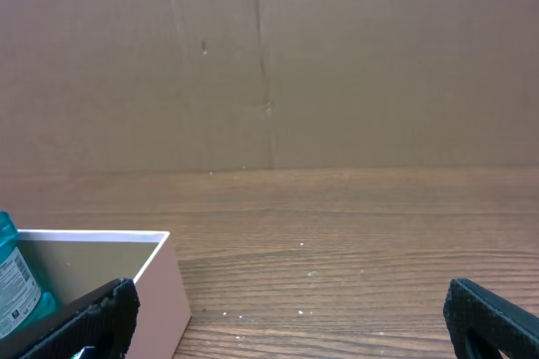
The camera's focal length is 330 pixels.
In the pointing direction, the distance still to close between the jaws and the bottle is 130 mm.
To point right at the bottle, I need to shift 232 mm to the left and 136 mm down.
